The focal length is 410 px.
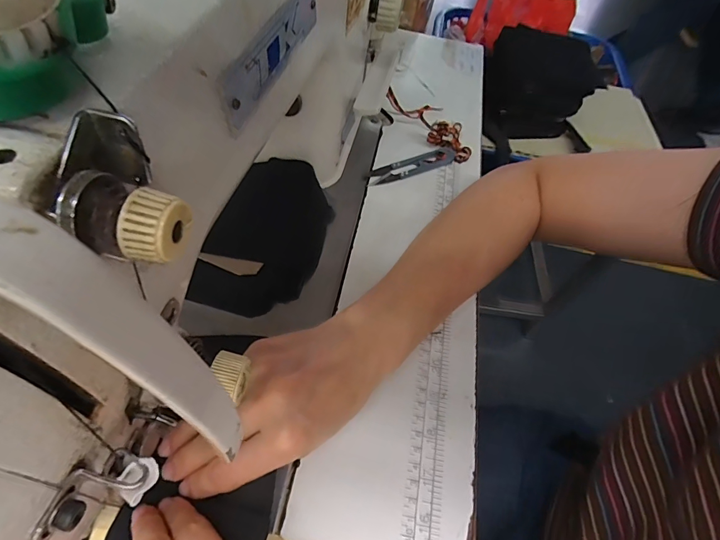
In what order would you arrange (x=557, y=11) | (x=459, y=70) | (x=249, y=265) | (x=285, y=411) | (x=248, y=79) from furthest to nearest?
1. (x=557, y=11)
2. (x=459, y=70)
3. (x=249, y=265)
4. (x=285, y=411)
5. (x=248, y=79)

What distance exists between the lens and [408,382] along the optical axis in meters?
0.292

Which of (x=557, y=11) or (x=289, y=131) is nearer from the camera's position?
(x=289, y=131)

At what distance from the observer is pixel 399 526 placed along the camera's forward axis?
0.240 m

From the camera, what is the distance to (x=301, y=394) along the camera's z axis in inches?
8.32

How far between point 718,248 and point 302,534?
0.289m

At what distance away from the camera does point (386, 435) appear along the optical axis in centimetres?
26.9

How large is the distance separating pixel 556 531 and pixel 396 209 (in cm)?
32.1

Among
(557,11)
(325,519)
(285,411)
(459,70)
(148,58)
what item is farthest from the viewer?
(557,11)

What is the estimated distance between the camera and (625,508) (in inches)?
9.60

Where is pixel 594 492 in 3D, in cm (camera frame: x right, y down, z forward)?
(14.8, 14.1, 25.9)

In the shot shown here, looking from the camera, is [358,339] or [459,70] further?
[459,70]

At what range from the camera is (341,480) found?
0.251 m

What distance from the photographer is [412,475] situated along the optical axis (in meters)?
0.257

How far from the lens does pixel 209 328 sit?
0.970 ft

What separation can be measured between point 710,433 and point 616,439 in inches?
2.02

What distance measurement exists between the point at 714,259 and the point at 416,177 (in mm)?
243

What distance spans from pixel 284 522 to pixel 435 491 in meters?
0.092

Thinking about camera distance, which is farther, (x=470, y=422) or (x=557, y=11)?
(x=557, y=11)

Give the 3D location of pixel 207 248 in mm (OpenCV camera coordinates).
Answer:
(-112, -16, 303)

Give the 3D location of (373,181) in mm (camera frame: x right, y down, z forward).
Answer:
(14, -87, 402)

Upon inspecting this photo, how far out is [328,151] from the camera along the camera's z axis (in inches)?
14.65

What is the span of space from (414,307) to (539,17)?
0.798 meters
